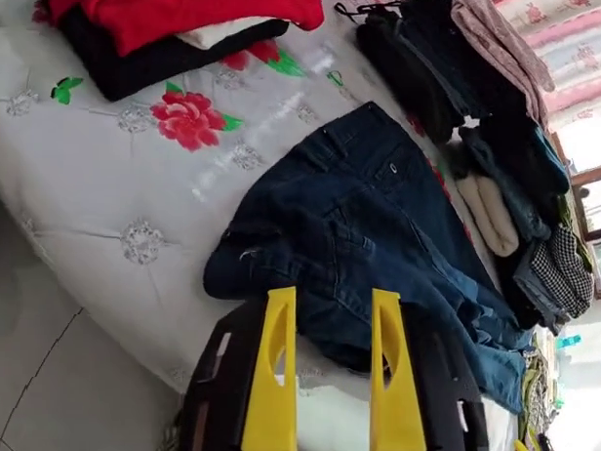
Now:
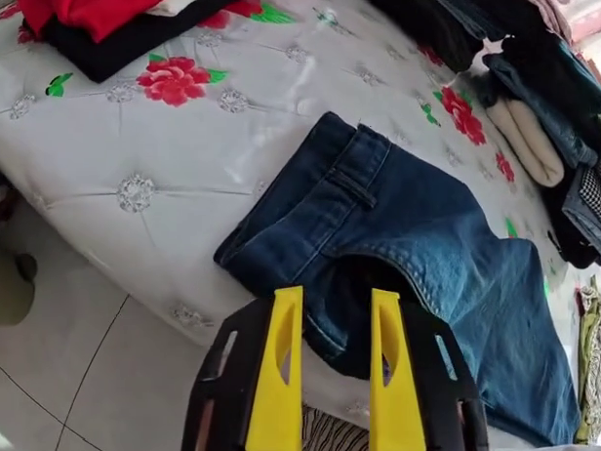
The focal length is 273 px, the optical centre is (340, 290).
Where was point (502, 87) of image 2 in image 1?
[475, 163]
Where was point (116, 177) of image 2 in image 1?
[121, 219]
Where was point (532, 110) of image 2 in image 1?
[498, 187]
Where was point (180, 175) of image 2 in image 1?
[188, 230]
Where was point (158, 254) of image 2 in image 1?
[160, 311]
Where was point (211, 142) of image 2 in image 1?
[220, 198]
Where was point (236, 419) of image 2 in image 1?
on the gripper
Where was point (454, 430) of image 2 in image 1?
on the gripper
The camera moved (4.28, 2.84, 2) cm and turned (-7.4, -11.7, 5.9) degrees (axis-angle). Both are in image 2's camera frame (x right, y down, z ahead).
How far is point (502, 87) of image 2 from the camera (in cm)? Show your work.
Match in image 1: (475, 163)
Lens distortion: too large to triangulate
Estimated depth ≈ 43.1 cm
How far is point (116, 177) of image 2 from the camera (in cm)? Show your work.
Match in image 1: (121, 219)
Lens distortion: too large to triangulate
Estimated depth ≈ 15.2 cm
